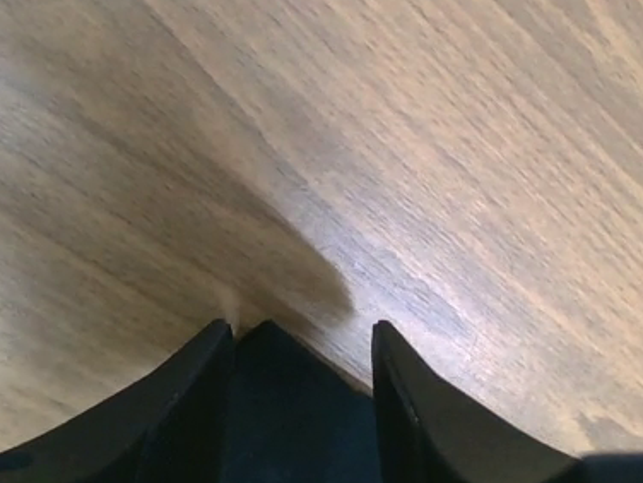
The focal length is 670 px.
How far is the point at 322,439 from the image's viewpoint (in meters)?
0.168

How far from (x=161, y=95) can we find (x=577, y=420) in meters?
0.144

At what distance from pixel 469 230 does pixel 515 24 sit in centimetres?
4.9

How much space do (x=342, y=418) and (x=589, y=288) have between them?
7.5 cm

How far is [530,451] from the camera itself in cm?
7.8

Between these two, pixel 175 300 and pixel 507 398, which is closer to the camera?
pixel 175 300

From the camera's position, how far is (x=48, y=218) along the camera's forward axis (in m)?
0.136

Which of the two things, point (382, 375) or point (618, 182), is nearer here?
point (382, 375)

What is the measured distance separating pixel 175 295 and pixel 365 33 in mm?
70

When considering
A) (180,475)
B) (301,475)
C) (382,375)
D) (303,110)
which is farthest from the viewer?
(301,475)

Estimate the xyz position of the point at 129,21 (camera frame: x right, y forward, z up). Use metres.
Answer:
(-0.037, 0.131, 0.043)

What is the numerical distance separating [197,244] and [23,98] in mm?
45

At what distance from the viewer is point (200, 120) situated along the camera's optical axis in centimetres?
14.0

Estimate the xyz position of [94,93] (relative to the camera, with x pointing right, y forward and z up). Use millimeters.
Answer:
(-45, 133, 29)

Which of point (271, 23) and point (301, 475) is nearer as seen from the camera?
point (271, 23)

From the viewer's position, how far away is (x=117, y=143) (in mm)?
136

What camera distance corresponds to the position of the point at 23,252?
137mm

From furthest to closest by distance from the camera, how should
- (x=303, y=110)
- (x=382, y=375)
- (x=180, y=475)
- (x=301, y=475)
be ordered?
(x=301, y=475)
(x=303, y=110)
(x=382, y=375)
(x=180, y=475)

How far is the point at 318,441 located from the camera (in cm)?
16.8

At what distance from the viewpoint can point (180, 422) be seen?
0.097 metres

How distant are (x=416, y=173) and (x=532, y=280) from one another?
0.045 meters

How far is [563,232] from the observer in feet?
0.562

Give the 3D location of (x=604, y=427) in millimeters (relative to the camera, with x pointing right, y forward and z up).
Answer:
(83, 194, -54)
